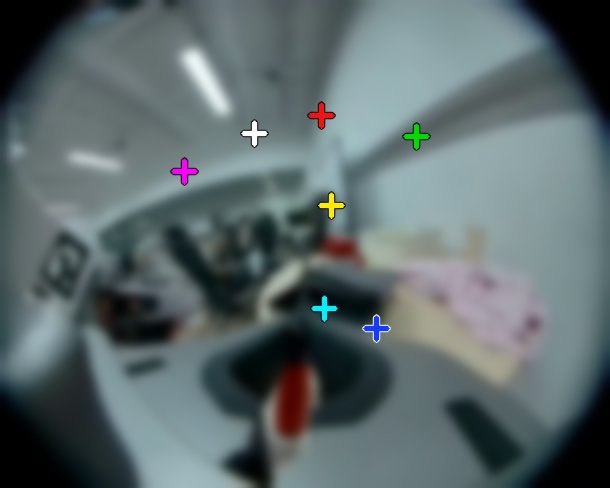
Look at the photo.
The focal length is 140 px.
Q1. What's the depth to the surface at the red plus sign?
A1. about 181.6 cm

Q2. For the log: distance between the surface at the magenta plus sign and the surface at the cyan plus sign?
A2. about 419.8 cm

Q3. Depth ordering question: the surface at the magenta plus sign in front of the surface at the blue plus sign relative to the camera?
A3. no

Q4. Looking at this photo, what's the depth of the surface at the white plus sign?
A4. about 266.4 cm

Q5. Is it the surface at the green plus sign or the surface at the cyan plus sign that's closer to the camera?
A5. the surface at the cyan plus sign

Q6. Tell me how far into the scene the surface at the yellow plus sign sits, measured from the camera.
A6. about 112.8 cm

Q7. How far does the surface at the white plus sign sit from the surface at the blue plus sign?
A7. about 386.8 cm

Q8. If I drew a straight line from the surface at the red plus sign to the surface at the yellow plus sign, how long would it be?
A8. about 189.6 cm

